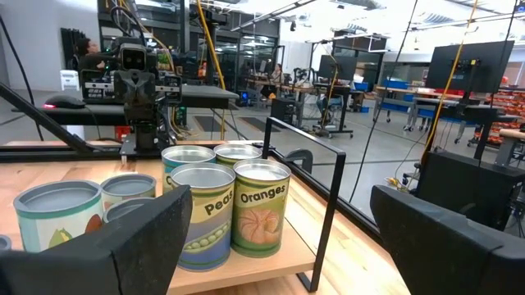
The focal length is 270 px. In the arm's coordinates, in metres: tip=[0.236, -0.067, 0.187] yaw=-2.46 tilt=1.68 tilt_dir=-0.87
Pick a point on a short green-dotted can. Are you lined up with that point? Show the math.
Short green-dotted can: pixel (232, 152)
Going straight down, the gripper lands: below the picture
Offset right in the picture ≈ -0.046 m
Offset up in the picture ≈ 0.260 m
Picture right, in the arm's axes = (cos(yaw), sin(yaw)) = (cos(-2.46), sin(-2.46)) = (-0.777, -0.630)
Picture up, in the arm's axes = (-sin(yaw), cos(yaw)) = (0.630, -0.777)
Move = offset right × picture right + offset up × picture up = -0.046 × (-0.777, -0.630) + 0.260 × (0.630, -0.777) = (0.200, -0.173) m
Target = tip + move = (0.236, -0.067) + (0.200, -0.173) = (0.436, -0.240) m
Distance to move = √(0.200² + (-0.173)²) = 0.264 m
Lined up (within 0.02 m)? 0.264 ≥ 0.02, so no
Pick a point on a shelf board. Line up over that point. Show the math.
Shelf board: pixel (244, 270)
Going straight down, the gripper lands: below the picture
Offset right in the picture ≈ -0.013 m
Offset up in the picture ≈ 0.148 m
Picture right, in the arm's axes = (cos(yaw), sin(yaw)) = (cos(-2.46), sin(-2.46)) = (-0.777, -0.630)
Picture up, in the arm's axes = (-sin(yaw), cos(yaw)) = (0.630, -0.777)
Move = offset right × picture right + offset up × picture up = -0.013 × (-0.777, -0.630) + 0.148 × (0.630, -0.777) = (0.103, -0.107) m
Target = tip + move = (0.236, -0.067) + (0.103, -0.107) = (0.339, -0.174) m
Distance to move = √(0.103² + (-0.107)²) = 0.149 m
Lined up before moving (within 0.02 m)? 0.149 ≥ 0.02, so no
